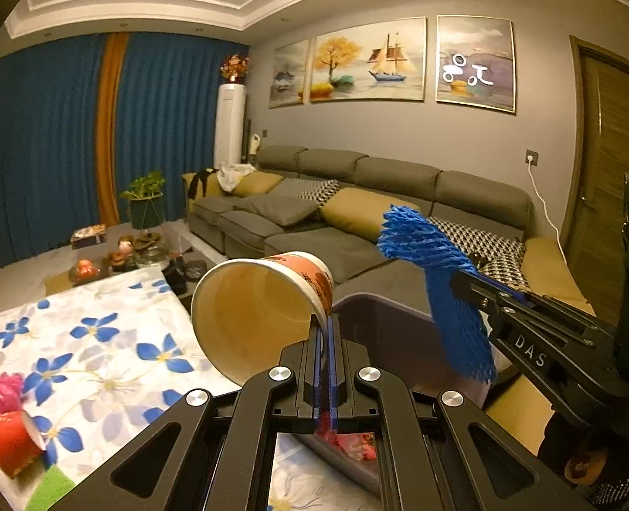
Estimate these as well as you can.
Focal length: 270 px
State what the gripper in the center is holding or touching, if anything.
It is holding a paper cup with an orange-red pattern on its outside.
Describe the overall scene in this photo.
A living room is seen from behind a pair of black gripper jaws, with a second black arm on the right. A table covered in a white cloth with blue flowers is in the foreground, beside a dark bin. A long grey sofa with cushions, blue curtains and framed pictures fill the background.
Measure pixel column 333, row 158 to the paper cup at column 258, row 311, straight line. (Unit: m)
2.15 m
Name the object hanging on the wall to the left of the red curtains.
There are no red curtains; they're blue with an orange-brown strip.
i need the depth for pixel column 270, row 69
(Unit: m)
2.65 m
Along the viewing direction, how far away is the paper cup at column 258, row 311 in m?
0.16 m
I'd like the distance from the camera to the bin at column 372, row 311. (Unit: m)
0.39 m
